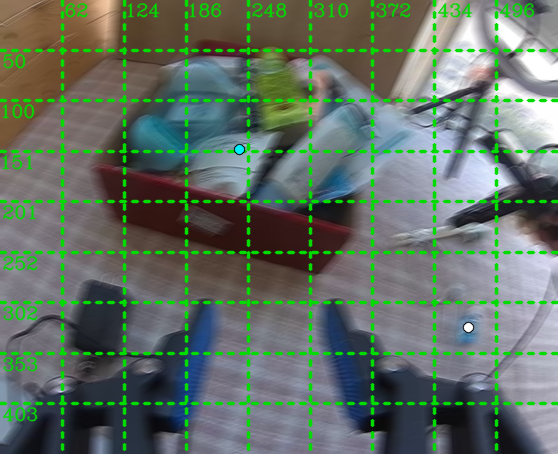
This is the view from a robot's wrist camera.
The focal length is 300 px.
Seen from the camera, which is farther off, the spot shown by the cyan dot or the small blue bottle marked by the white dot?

small blue bottle marked by the white dot

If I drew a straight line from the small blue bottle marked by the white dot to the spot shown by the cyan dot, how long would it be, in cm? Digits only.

34.6

